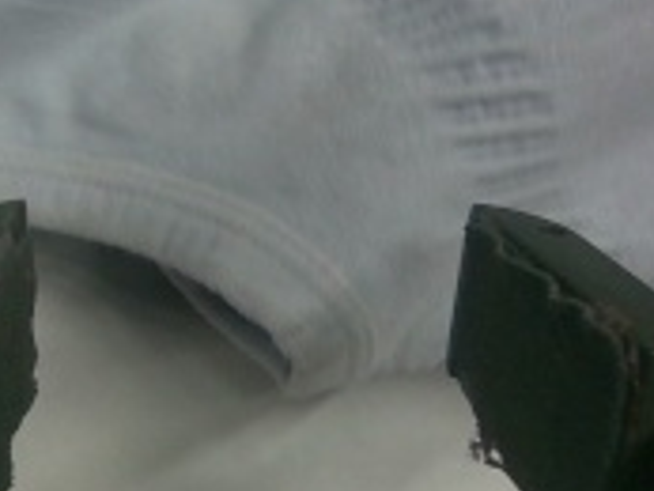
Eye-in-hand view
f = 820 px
Query: The point at column 77, row 273 — depth? No need to be exact. Tell me briefly.
Result: Its depth is about 16 centimeters.
Query: Taking depth into account, what's the distance between the point at column 77, row 273 and the point at column 527, row 118? No need to be exact. Tell me briefly.
Result: Somewhere around 9 centimeters.
Query: the point at column 330, row 258 or the point at column 277, row 383 nearer to camera
Tell me briefly.
Result: The nearer one is the point at column 330, row 258.
Query: is the camera less than 30 centimeters away from the point at column 270, row 258
Result: yep
Query: How far does the point at column 413, row 440 sit from the point at column 270, row 258? No need to be exact. Tell me briefly.
Result: It's about 6 centimeters.
